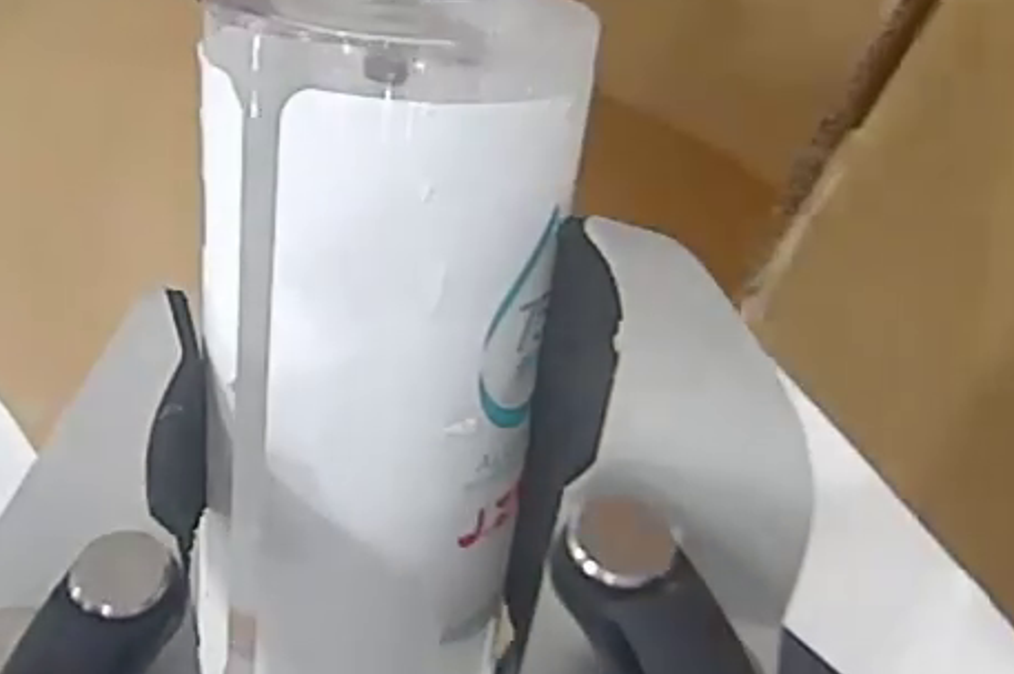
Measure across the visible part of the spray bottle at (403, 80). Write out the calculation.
Actual span ≈ 3.7 cm
Edge pixels: (203, 47), (584, 110)
Apparent span = √((584 − 203)² + (110 − 47)²) = 386 px
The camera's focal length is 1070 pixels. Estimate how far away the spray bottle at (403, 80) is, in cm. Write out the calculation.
Distance = focal length × actual span / apparent span = 1070 × 3.7 / 386 = 10.3 cm
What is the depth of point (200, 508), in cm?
11.4
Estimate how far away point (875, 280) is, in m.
0.18
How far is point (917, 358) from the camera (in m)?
0.17
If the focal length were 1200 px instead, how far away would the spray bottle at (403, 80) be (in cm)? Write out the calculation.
Distance = focal length × actual span / apparent span = 1200 × 3.7 / 386 = 11.5 cm
